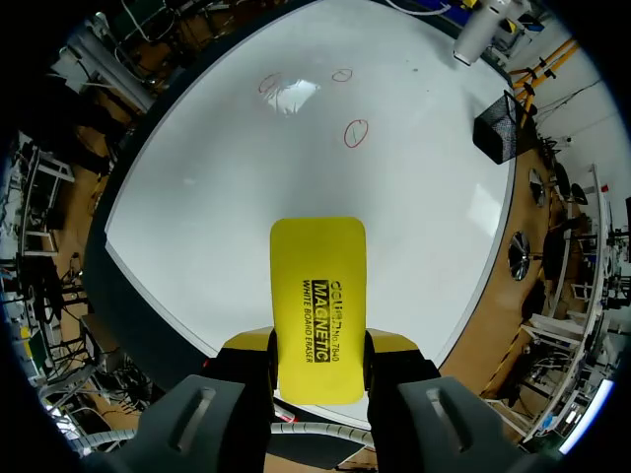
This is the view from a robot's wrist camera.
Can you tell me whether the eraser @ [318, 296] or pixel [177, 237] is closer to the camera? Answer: eraser @ [318, 296]
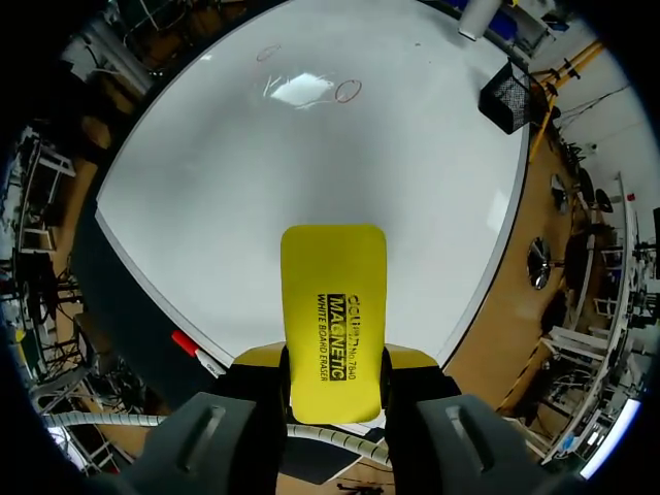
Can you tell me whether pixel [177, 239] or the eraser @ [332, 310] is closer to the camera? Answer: eraser @ [332, 310]
